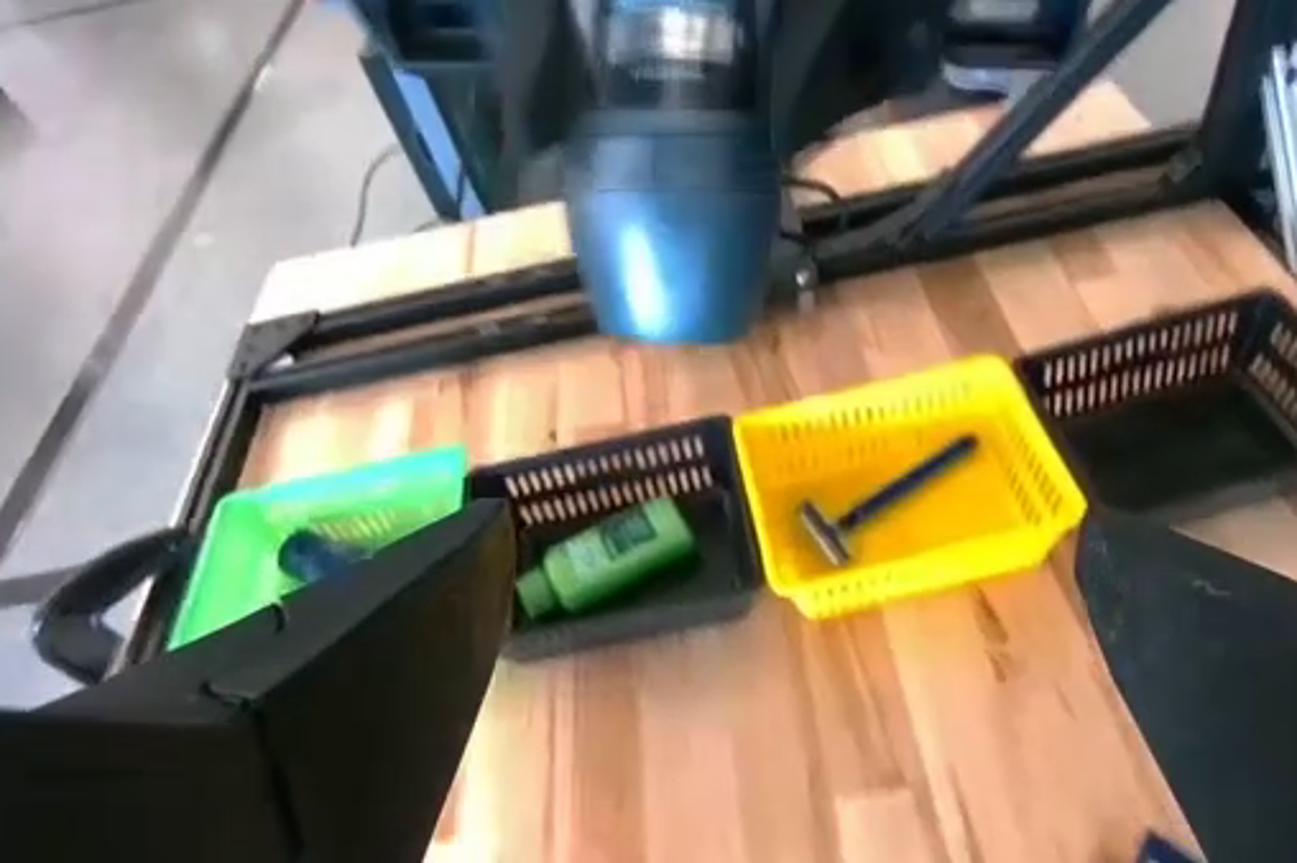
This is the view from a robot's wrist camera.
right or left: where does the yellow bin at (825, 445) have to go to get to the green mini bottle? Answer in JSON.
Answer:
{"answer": "left"}
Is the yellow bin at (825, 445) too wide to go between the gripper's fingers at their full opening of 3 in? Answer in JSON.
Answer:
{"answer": true}
